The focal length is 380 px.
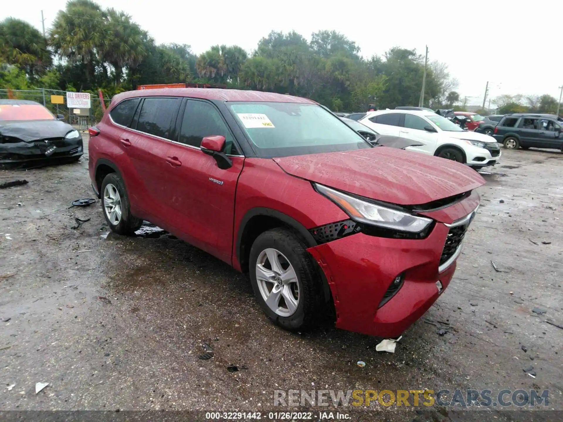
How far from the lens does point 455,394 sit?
7.95 feet

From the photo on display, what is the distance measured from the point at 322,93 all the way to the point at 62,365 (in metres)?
59.5

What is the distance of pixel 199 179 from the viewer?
11.2 feet

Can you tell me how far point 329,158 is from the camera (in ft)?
10.2

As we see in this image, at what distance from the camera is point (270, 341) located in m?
2.88

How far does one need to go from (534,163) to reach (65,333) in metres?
15.9

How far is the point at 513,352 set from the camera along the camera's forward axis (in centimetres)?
287

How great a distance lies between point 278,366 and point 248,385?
0.86 feet

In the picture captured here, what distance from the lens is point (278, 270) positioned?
9.46 ft

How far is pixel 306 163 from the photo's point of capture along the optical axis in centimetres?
292

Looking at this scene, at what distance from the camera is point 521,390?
248 centimetres

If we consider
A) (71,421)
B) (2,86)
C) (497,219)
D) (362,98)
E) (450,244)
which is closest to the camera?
(71,421)

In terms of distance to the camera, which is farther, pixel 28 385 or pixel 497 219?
pixel 497 219

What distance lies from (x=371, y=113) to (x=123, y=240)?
9633mm

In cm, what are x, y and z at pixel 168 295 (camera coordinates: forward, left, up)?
(351, 104, -78)

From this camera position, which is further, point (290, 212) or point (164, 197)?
point (164, 197)

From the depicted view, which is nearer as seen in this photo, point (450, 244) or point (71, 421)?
point (71, 421)

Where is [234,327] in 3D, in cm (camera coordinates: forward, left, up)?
(305, 37, -93)

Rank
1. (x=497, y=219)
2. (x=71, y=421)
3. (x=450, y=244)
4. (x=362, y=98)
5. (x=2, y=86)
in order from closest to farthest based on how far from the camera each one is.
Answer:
(x=71, y=421) → (x=450, y=244) → (x=497, y=219) → (x=2, y=86) → (x=362, y=98)

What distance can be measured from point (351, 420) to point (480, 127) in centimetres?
2210

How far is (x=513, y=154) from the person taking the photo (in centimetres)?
1691

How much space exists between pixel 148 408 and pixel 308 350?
113 cm

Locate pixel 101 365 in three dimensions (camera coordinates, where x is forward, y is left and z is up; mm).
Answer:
(2576, 1211, -1041)
